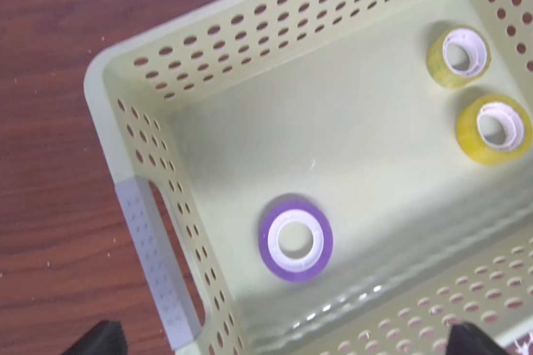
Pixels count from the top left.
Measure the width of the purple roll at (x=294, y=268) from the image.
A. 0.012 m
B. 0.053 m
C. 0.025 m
B
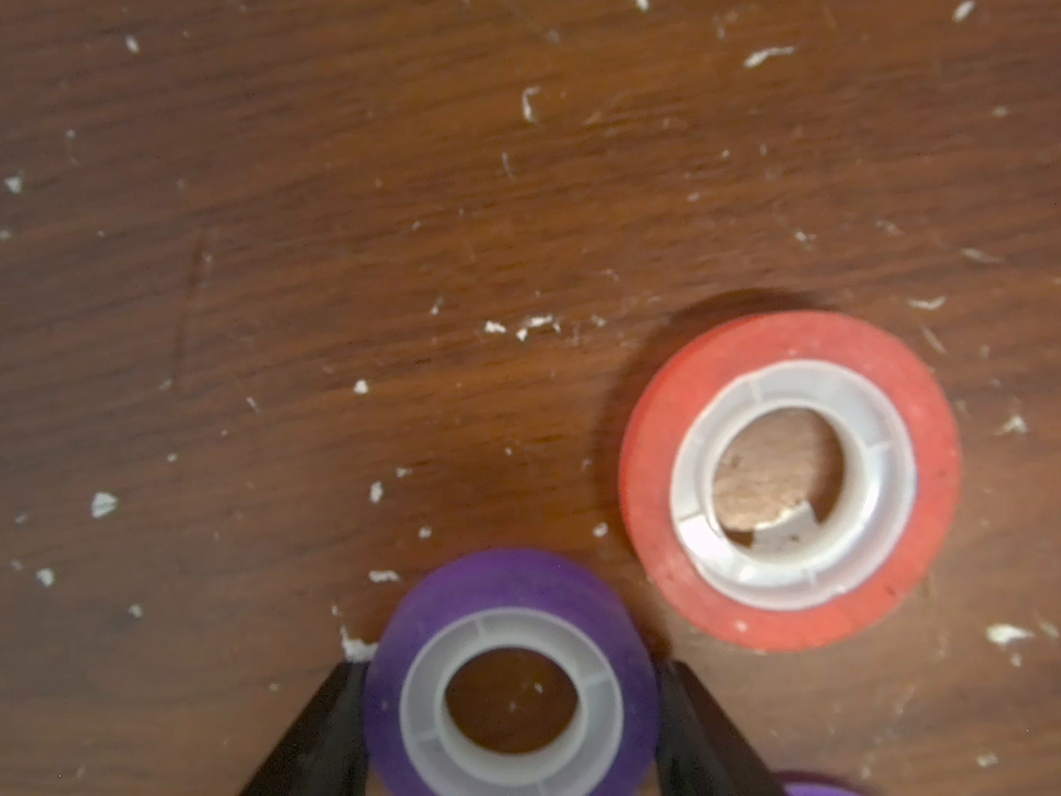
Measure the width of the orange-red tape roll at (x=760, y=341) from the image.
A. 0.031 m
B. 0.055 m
B
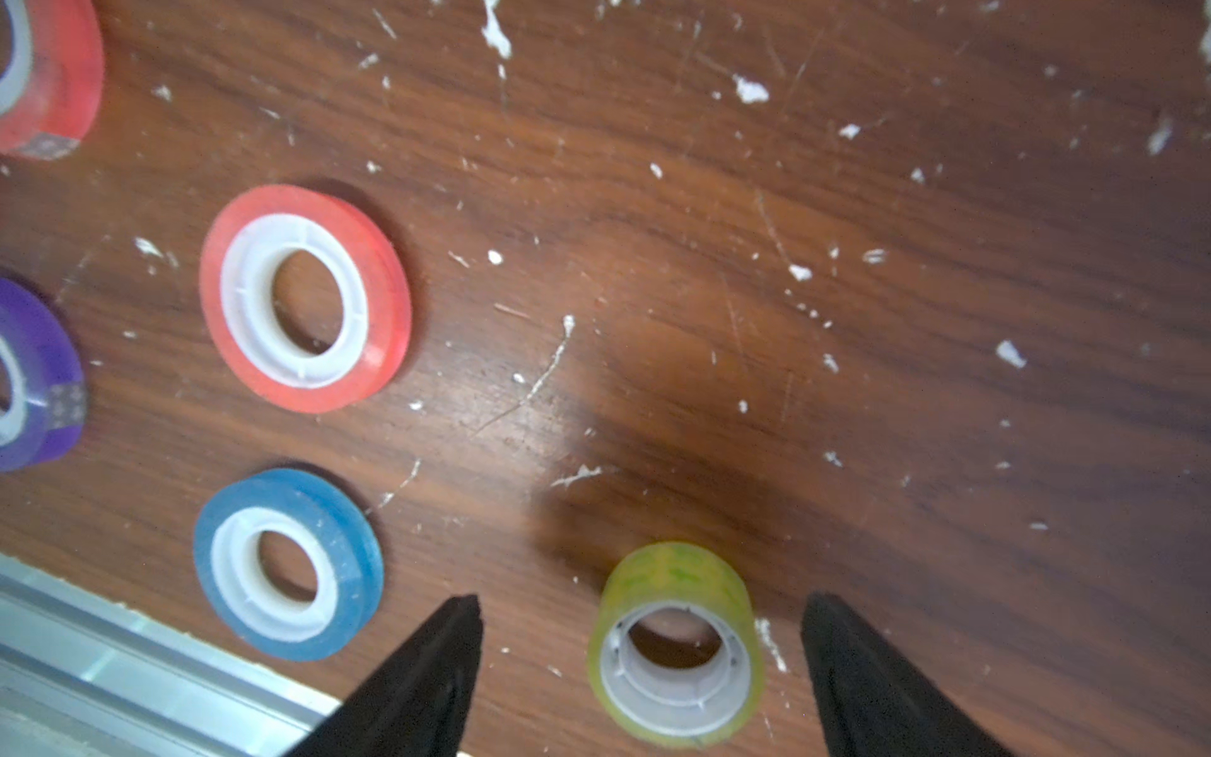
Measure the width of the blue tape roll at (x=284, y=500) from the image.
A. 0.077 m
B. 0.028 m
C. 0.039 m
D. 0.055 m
D
